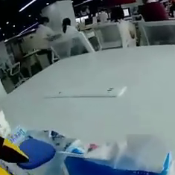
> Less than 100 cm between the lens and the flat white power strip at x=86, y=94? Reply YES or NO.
YES.
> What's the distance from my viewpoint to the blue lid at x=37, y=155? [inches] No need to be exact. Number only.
11
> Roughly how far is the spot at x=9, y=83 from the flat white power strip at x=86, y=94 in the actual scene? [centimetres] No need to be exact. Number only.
459
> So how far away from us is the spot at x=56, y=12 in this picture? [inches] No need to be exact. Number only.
180
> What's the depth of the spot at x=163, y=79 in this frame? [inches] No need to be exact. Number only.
18
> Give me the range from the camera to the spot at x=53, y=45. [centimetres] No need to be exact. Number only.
139
